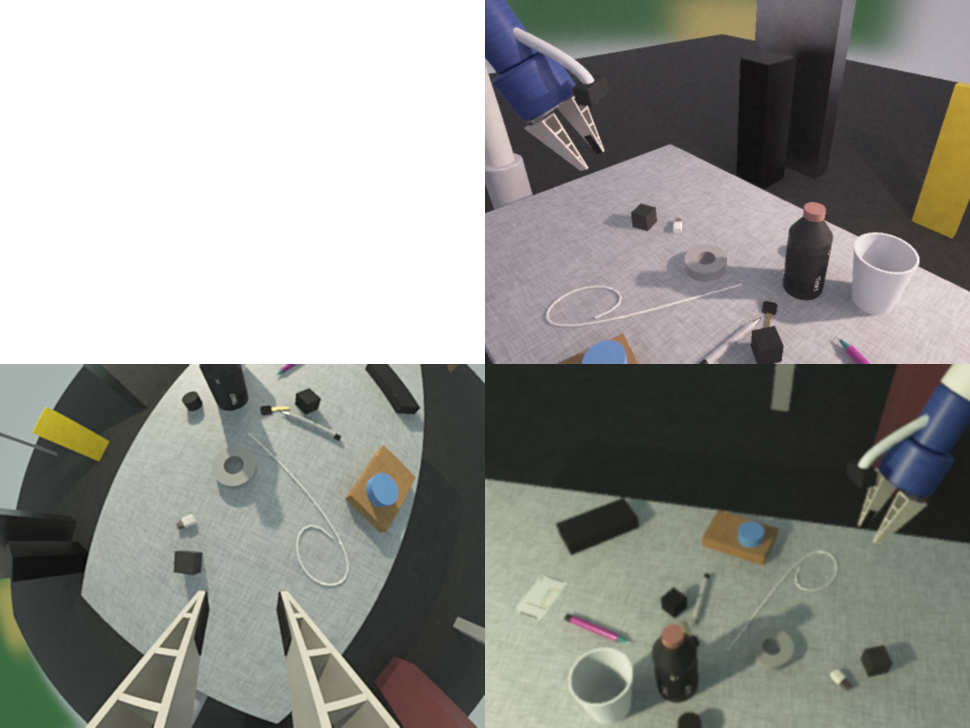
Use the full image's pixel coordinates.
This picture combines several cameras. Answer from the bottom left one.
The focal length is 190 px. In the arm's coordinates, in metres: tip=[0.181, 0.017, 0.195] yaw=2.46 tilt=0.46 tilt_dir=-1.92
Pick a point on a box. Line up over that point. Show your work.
Box: pixel (360, 494)
Going straight down, the gripper lands at: (263, 564)
Gap right in the image ~ 0.150 m
Gap up in the image ~ 0.105 m
Image right, in the arm's axes = (cos(yaw), sin(yaw)) = (cos(2.46), sin(2.46)) = (-0.777, 0.630)
Image up, in the arm's axes = (-sin(yaw), cos(yaw)) = (-0.630, -0.777)
Move = gap right * image right + gap up * image up = 0.150 * (-0.777, 0.630) + 0.105 * (-0.630, -0.777) = (-0.183, 0.013) m
Goal = tip + move = (0.181, 0.017) + (-0.183, 0.013) = (-0.002, 0.030) m
Distance to move = sqrt((-0.183)**2 + 0.013**2) = 0.183 m
Already lined up (within 0.02 m)? 0.183 >= 0.02, so no
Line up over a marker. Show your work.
Marker: pixel (312, 425)
Going straight down, the gripper lands at: (263, 564)
Gap right in the image ~ 0.092 m
Gap up in the image ~ 0.233 m
Image right, in the arm's axes = (cos(yaw), sin(yaw)) = (cos(2.46), sin(2.46)) = (-0.777, 0.630)
Image up, in the arm's axes = (-sin(yaw), cos(yaw)) = (-0.630, -0.777)
Move = gap right * image right + gap up * image up = 0.092 * (-0.777, 0.630) + 0.233 * (-0.630, -0.777) = (-0.218, -0.123) m
Goal = tip + move = (0.181, 0.017) + (-0.218, -0.123) = (-0.037, -0.106) m
Distance to move = sqrt((-0.218)**2 + (-0.123)**2) = 0.250 m
Already lined up (within 0.02 m)? 0.250 >= 0.02, so no
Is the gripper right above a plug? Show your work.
Plug: pixel (185, 521)
Going straight down, the gripper lands at: (263, 564)
Gap right in the image ~ -0.122 m
Gap up in the image ~ 0.068 m
Image right, in the arm's axes = (cos(yaw), sin(yaw)) = (cos(2.46), sin(2.46)) = (-0.777, 0.630)
Image up, in the arm's axes = (-sin(yaw), cos(yaw)) = (-0.630, -0.777)
Move = gap right * image right + gap up * image up = -0.122 * (-0.777, 0.630) + 0.068 * (-0.630, -0.777) = (0.052, -0.130) m
Goal = tip + move = (0.181, 0.017) + (0.052, -0.130) = (0.233, -0.113) m
Distance to move = sqrt(0.052**2 + (-0.130)**2) = 0.140 m
Lined up (within 0.02 m)? 0.140 >= 0.02, so no
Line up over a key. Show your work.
Key: pixel (270, 409)
Going straight down, the gripper lands at: (263, 564)
Gap right in the image ~ 0.021 m
Gap up in the image ~ 0.273 m
Image right, in the arm's axes = (cos(yaw), sin(yaw)) = (cos(2.46), sin(2.46)) = (-0.777, 0.630)
Image up, in the arm's axes = (-sin(yaw), cos(yaw)) = (-0.630, -0.777)
Move = gap right * image right + gap up * image up = 0.021 * (-0.777, 0.630) + 0.273 * (-0.630, -0.777) = (-0.188, -0.199) m
Goal = tip + move = (0.181, 0.017) + (-0.188, -0.199) = (-0.007, -0.182) m
Distance to move = sqrt((-0.188)**2 + (-0.199)**2) = 0.274 m
Already lined up (within 0.02 m)? 0.274 >= 0.02, so no
